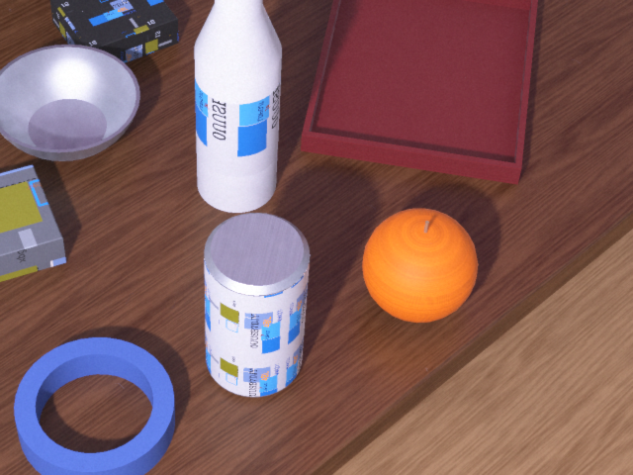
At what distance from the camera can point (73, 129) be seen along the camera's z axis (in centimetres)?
110.8

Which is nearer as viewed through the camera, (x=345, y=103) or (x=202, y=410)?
(x=202, y=410)

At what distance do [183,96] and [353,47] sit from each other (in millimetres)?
150

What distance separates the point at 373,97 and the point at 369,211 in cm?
11.7

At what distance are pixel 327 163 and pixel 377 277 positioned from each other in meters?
0.158

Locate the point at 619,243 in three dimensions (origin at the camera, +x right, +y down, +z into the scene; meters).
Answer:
(0.403, 0.009, 1.902)

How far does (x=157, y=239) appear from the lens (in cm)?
104.8

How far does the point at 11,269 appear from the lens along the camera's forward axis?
39.79 inches

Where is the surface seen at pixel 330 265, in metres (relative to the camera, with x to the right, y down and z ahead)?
(0.010, 0.021, 1.041)

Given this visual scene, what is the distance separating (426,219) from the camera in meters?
0.979

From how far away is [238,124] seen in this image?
99.5 centimetres

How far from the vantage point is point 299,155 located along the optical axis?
3.635 ft

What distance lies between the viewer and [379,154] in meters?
1.100

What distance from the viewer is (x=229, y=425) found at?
0.952 meters

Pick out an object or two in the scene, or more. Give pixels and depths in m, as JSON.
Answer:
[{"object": "bowl", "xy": [66, 101], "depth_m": 1.127}]

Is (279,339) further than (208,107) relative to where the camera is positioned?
No

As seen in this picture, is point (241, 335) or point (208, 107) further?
point (208, 107)

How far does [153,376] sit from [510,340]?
919 millimetres
